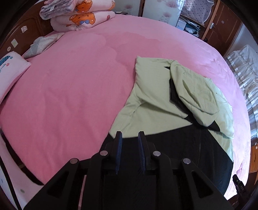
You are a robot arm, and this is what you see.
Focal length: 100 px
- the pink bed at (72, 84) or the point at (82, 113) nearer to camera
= point at (82, 113)
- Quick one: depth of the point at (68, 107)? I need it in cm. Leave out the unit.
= 26.7
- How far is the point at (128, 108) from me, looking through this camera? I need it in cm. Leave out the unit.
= 27.9
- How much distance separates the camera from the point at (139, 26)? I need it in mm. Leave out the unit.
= 676
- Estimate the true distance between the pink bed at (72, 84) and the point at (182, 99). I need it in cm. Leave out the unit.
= 38.5
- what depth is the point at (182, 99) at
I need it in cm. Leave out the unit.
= 29.9
